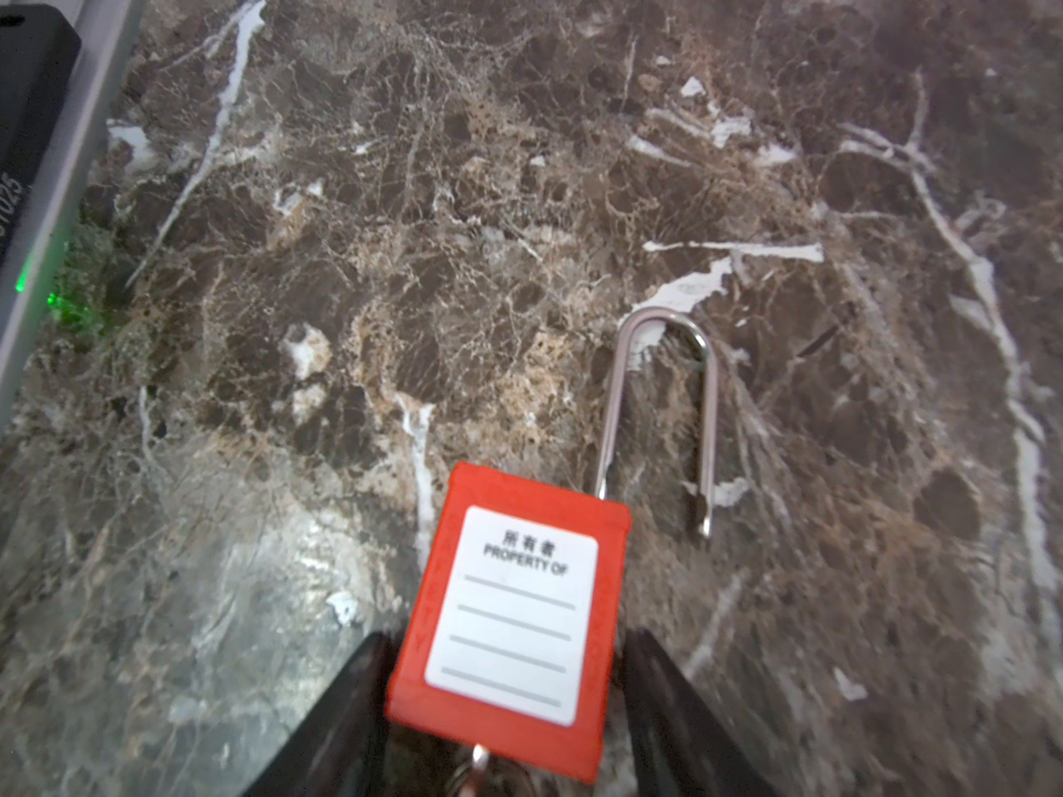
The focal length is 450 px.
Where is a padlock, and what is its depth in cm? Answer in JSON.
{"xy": [499, 682], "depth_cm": 8.0}
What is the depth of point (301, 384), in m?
0.12
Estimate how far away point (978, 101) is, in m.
0.17
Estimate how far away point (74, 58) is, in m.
0.17
